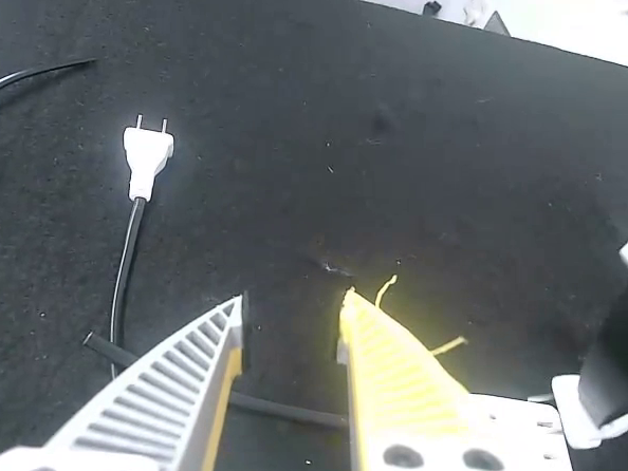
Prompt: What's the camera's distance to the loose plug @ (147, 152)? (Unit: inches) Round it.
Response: Approx. 9 in

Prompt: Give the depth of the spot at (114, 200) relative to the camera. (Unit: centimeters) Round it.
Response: Approx. 22 cm

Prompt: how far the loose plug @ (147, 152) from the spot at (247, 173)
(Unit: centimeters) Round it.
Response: Approx. 5 cm

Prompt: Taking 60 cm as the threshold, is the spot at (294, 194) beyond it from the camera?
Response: No

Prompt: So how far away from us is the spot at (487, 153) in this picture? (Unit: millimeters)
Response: Approx. 319 mm

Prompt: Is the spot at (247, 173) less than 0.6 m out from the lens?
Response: Yes

